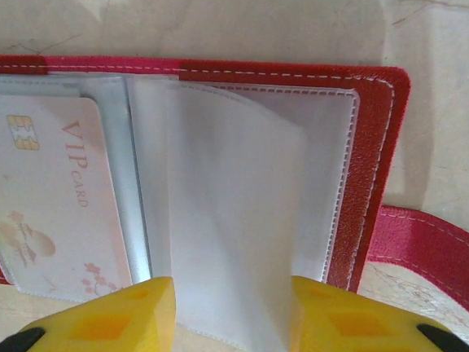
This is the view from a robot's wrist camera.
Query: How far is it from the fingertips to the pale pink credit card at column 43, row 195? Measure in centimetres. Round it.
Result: 7 cm
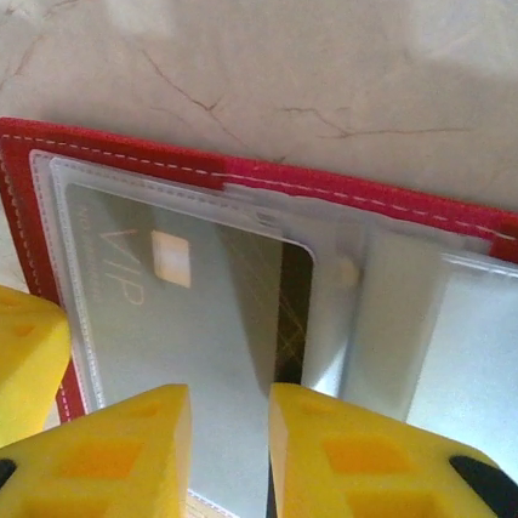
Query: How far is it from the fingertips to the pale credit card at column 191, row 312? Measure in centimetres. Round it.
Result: 2 cm
